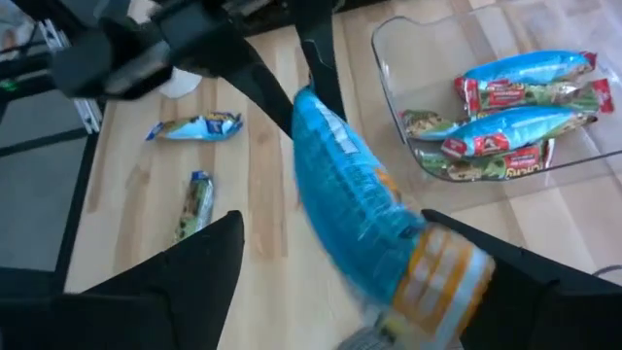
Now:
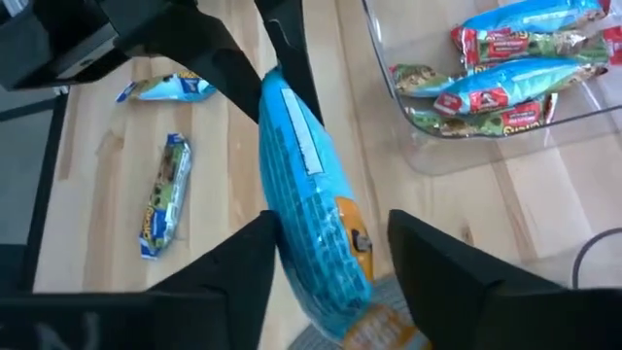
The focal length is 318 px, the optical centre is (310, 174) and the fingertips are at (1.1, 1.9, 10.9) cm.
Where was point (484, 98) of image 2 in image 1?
[487, 143]
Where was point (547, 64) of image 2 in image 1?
[543, 112]
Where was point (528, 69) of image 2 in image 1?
[526, 116]
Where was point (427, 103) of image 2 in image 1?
[434, 146]
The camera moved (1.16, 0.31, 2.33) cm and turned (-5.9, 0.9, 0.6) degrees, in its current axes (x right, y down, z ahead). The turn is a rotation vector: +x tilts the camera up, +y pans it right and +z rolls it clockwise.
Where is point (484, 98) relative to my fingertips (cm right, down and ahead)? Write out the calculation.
In image 1: (487, 143)
Lens distortion: small
Corrected for the turn = (487, 143) rotated by (5.9, -0.9, -0.6) degrees = (483, 108)
Disparity in y = 108 - 98 = 10 px
Pixels from centre = 108 - 174 = -66 px
Depth = (focal length · move down - pixels from centre · move ahead) / disparity = (318 · 0.31 - (-66) · 2.33) / 10 = (98.58 - (-153.78)) / 10 = 252.36 / 10 = 25.2 cm
Right of the camera ≈ 13.9 cm
Down from the camera ≈ -6.1 cm
Offset = (right, down, depth) - fingertips = (13.9, -6.1, 25.2) - (1.1, 1.9, 10.9) = (12.8, -8.0, 14.3) cm
Between the fingers? no
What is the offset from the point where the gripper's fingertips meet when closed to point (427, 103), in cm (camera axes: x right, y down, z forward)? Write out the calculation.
In image 1: (434, 146)
Lens distortion: small
Corrected for the turn = (434, 146) rotated by (5.9, -0.9, -0.6) degrees = (430, 112)
Disparity in y = 112 - 103 = 9 px, too small to triangulate
Estimated depth ≈ 29.0 cm
Right of the camera = (x - centre x) · depth / focal length = (427 - 310) · 29.0 / 318 = 10.7 cm
Down from the camera = (y - centre y) · depth / focal length = (103 - 174) · 29.0 / 318 = -6.5 cm
Offset = (right, down, depth) - fingertips = (10.7, -6.5, 29.0) - (1.1, 1.9, 10.9) = (9.6, -8.4, 18.1) cm
Between the fingers? no
